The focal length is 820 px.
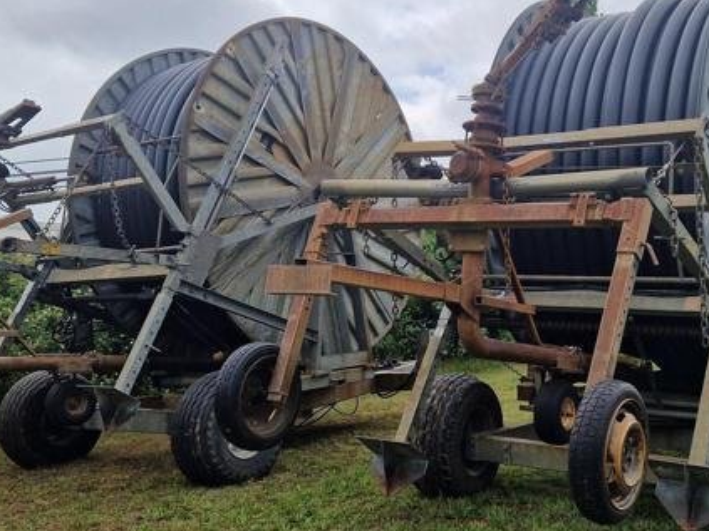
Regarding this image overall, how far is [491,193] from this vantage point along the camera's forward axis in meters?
4.05

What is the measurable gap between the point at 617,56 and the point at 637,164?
81 centimetres

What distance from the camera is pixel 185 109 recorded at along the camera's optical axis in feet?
23.7

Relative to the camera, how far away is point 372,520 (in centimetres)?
479

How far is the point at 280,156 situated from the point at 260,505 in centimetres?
368

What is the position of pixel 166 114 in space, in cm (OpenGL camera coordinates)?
(-175, 143, -797)

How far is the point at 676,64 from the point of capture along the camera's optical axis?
16.7 feet

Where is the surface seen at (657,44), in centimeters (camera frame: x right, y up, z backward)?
(202, 148, -530)

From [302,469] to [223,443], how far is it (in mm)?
838

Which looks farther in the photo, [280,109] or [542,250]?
[280,109]

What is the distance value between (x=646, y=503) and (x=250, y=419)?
2.53 m

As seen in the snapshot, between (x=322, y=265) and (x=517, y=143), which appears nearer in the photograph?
(x=322, y=265)

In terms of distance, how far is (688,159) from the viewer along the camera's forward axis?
478cm

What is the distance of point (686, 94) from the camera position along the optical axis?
500 cm

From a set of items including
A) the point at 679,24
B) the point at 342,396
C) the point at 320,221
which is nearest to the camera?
the point at 320,221

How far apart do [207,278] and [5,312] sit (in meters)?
2.88

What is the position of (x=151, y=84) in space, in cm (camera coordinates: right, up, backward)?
(-209, 189, -883)

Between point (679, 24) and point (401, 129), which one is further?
point (401, 129)

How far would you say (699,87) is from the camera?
4.92m

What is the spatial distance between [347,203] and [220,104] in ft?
10.8

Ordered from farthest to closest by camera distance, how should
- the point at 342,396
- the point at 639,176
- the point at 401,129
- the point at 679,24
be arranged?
the point at 401,129
the point at 342,396
the point at 679,24
the point at 639,176

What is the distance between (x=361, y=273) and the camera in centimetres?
408

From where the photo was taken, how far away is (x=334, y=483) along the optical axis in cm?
580
